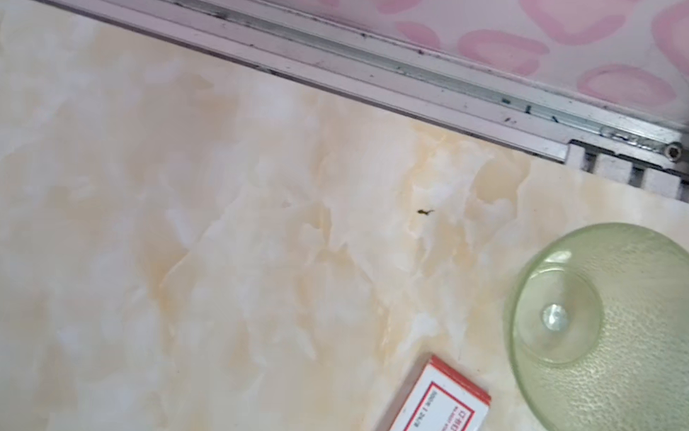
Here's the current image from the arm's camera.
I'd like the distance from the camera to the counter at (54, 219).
~314 mm.

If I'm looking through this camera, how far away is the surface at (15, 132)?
~325 mm.

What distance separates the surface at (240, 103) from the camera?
~298 mm.

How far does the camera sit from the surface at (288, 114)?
~291 mm.

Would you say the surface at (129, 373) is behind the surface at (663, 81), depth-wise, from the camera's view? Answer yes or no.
Yes.

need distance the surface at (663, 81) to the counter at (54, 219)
~367 mm.

